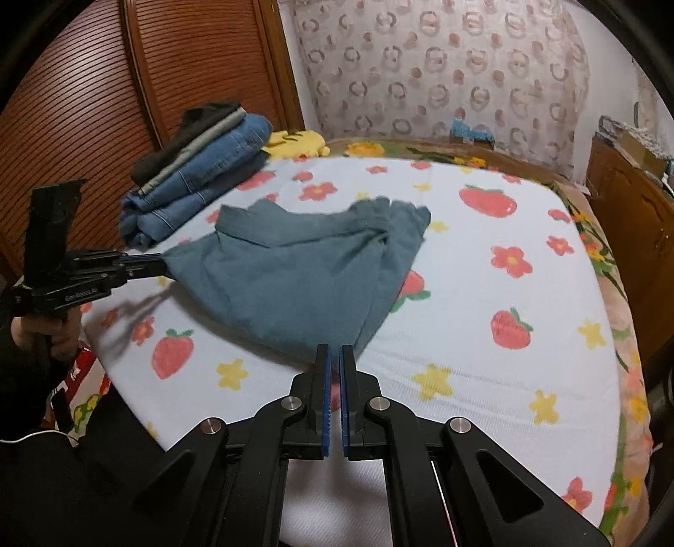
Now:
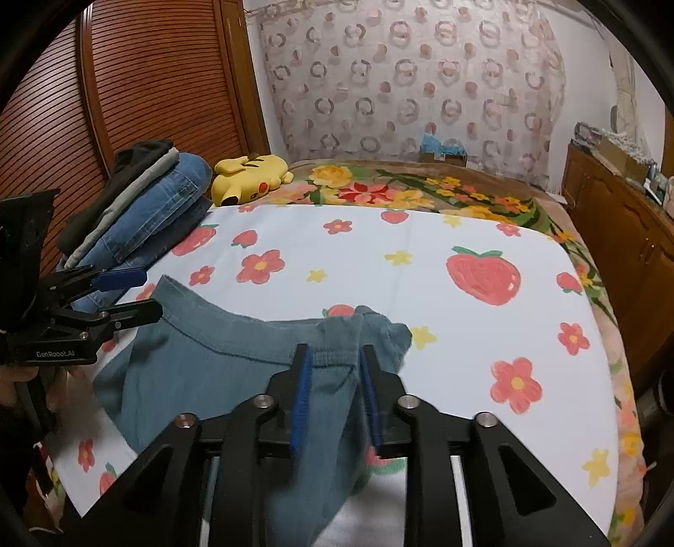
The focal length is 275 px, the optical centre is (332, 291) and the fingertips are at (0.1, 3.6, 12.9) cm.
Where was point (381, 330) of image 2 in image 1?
[407, 206]
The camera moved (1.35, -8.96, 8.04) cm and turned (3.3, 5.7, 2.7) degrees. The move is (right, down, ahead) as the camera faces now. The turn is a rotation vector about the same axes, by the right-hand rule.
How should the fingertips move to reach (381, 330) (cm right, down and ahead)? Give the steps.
Match in image 1: (407, 206)
Lens distortion: too large to triangulate
Depth by eye ≈ 18.2 cm
Right of the camera = (x - centre x) × depth / focal length = (381 - 332) × 18.2 / 275 = 3.2 cm
Down from the camera = (y - centre y) × depth / focal length = (330 - 291) × 18.2 / 275 = 2.6 cm
Offset = (right, down, depth) - fingertips = (3.2, 2.6, 18.2) - (0.1, 3.6, 12.9) = (3.1, -1.0, 5.3) cm
If I closed now, would that point be between the fingertips? no
